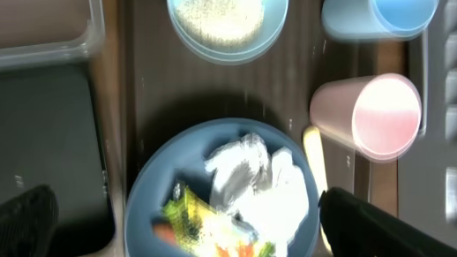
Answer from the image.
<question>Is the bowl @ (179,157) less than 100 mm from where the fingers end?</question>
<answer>no</answer>
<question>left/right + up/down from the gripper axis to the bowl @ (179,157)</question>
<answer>left: 9 mm and down: 114 mm</answer>
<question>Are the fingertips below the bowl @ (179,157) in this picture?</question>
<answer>yes</answer>
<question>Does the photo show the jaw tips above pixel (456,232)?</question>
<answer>yes</answer>
